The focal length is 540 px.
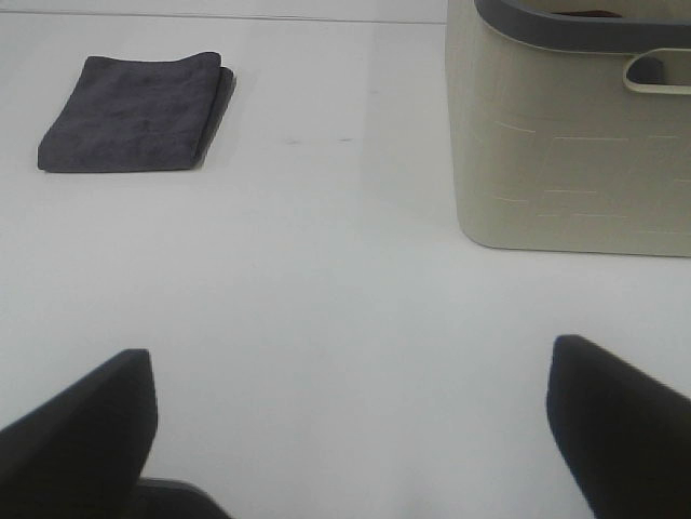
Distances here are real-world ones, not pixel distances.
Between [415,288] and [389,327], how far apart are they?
41 millimetres

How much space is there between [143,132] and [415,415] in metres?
0.381

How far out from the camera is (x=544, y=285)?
41.6 cm

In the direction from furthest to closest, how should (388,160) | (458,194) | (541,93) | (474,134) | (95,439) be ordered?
(388,160)
(458,194)
(474,134)
(541,93)
(95,439)

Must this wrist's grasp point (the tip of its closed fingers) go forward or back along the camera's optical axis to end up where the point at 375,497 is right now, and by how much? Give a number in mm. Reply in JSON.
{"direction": "forward", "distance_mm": 204}

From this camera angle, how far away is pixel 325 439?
0.348 metres

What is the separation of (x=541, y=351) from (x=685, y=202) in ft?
0.457

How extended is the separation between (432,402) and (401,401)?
2.1 cm

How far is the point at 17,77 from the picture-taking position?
639 millimetres

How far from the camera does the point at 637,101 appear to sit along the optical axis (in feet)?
1.002

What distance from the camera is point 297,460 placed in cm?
34.0

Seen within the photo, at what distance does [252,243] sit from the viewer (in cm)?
46.0

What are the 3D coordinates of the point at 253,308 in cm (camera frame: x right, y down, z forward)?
(-7.1, 5.2, 41.6)

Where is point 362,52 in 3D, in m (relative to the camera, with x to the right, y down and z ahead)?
(0.020, -0.225, 0.648)

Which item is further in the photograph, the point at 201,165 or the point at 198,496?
the point at 201,165

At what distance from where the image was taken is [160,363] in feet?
1.274

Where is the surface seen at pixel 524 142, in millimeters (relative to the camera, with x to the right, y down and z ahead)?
(112, -62, 341)

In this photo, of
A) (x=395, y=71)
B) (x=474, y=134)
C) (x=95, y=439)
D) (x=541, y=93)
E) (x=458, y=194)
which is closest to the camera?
(x=95, y=439)

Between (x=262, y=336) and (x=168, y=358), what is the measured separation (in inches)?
2.68

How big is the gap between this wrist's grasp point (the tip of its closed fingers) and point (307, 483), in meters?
0.242

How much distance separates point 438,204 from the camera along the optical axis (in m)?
0.481

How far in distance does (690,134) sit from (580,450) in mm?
284

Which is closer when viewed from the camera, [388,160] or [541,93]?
[541,93]

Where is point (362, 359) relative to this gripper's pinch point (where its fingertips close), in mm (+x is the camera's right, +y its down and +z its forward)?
(11, 53, 263)

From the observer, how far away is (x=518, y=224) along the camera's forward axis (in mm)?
406

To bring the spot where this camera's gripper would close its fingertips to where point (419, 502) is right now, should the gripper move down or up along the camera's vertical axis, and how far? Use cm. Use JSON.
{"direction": "down", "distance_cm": 12.3}

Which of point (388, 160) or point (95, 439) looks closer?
point (95, 439)
